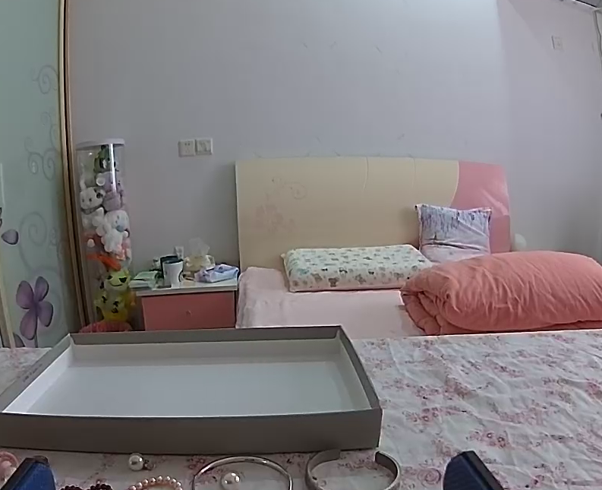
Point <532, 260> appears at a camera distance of 1416 millimeters.
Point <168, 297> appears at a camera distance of 2100 millimeters.
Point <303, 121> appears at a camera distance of 2426 millimeters.
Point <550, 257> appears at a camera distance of 1421 millimeters.
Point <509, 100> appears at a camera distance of 2521 millimeters.
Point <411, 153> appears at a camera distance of 2504 millimeters.
